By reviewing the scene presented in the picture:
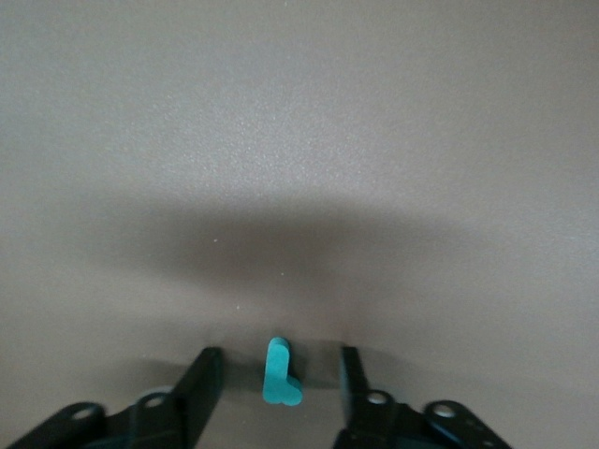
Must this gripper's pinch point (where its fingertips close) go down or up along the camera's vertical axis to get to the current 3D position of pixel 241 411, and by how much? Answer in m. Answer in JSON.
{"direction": "down", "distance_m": 0.018}

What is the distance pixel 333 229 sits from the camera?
0.504 feet

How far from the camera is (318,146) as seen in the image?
150mm

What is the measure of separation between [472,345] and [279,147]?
12.2 centimetres

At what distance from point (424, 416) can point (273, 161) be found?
0.105 m

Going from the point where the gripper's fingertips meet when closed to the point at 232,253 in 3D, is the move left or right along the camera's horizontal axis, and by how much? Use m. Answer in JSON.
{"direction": "left", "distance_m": 0.019}

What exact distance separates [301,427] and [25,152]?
6.44 inches

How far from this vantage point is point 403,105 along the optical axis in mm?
150

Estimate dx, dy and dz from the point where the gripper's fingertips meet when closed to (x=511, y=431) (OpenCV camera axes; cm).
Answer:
(10.7, 3.2, 0.2)

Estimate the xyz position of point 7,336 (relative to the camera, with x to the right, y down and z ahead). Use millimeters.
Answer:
(-123, 45, 151)

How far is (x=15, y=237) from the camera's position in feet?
0.483

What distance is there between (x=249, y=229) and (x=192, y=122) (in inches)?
1.94

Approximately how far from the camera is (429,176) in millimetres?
153

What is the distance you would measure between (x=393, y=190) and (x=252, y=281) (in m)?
0.071

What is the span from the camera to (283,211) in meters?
0.152

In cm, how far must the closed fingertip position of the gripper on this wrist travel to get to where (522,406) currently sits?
11.3

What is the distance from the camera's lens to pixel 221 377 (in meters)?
0.157

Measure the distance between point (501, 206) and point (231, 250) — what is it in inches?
4.62

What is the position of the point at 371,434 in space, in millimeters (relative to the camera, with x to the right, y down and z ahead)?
(17, 52, 91)

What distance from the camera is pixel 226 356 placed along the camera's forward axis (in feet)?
0.514

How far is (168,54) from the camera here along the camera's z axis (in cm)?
14.4

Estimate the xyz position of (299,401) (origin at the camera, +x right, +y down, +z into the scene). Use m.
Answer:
(-0.001, 0.074, 0.154)
